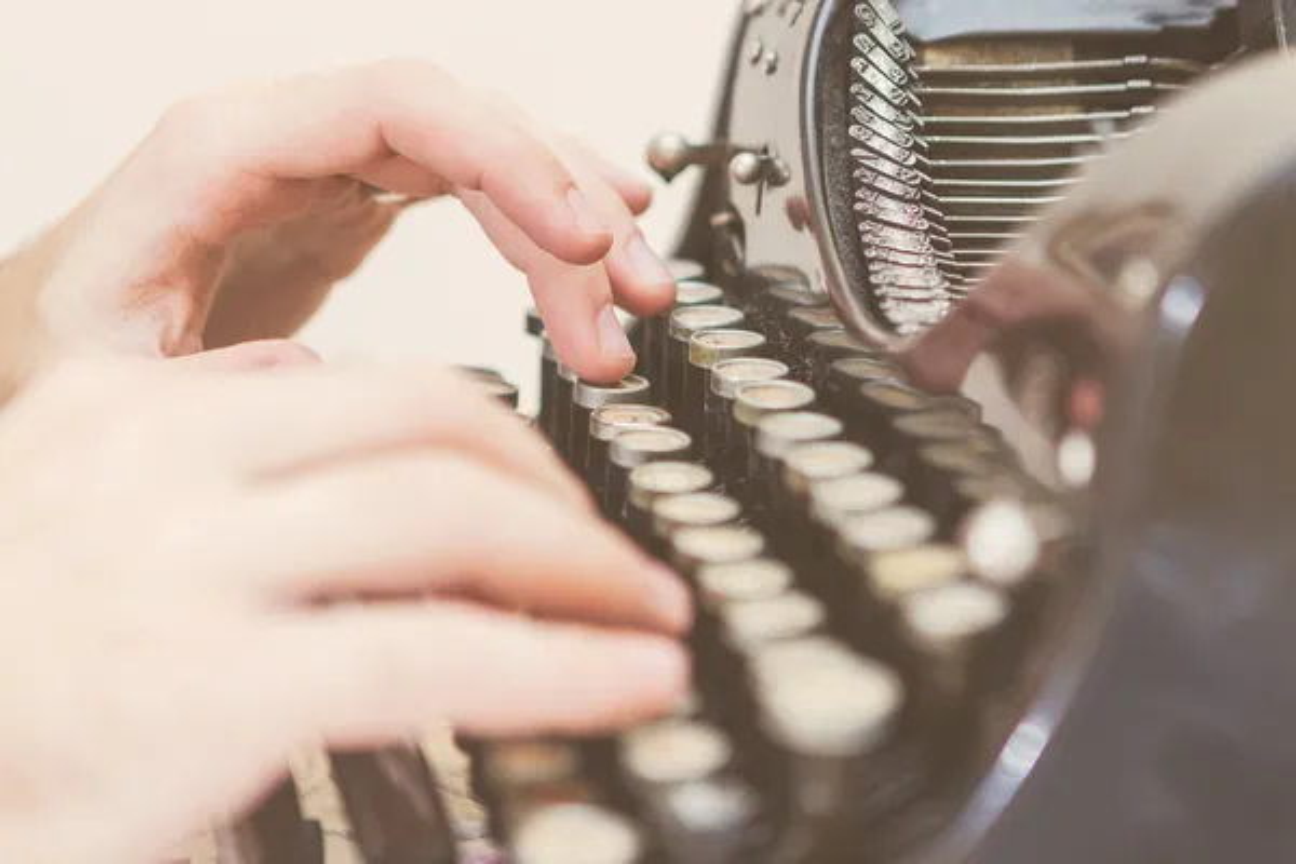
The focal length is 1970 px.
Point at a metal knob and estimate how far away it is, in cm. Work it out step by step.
Position in the image: (683, 154)
Endpoints: (649, 156), (733, 150)
Size in pixels = √((733 - 649)² + (156 - 150)²) = 84 px
True size ≈ 1.9 cm
Depth = focal length · true size / size in pixels = 1970 · 1.9 / 84 = 44.6 cm
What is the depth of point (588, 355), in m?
0.388
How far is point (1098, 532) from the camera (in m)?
0.258
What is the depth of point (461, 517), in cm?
26.4
